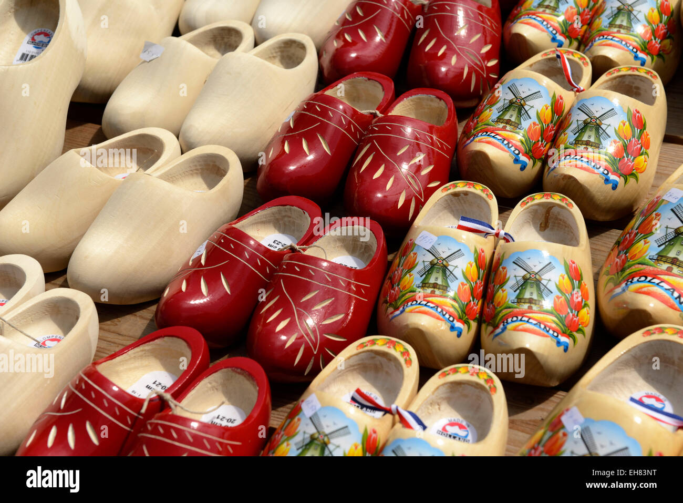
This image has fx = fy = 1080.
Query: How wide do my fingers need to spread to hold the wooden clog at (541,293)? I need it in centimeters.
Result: Best guess: 7.3 centimetres.
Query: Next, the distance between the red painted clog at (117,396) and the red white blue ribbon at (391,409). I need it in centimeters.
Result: The distance is about 18.0 centimetres.
